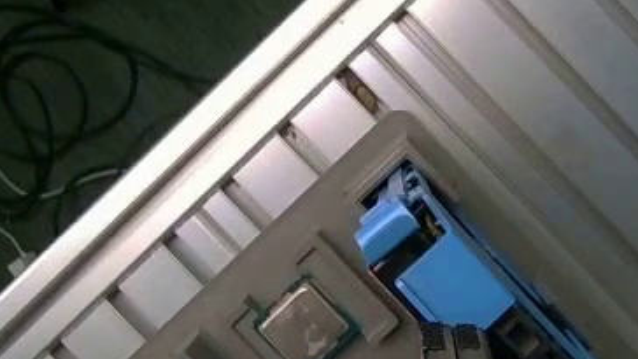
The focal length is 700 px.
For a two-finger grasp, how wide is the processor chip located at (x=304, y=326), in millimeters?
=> Around 36 mm, I'd say.
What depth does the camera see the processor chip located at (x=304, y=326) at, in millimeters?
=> About 325 mm from the camera.
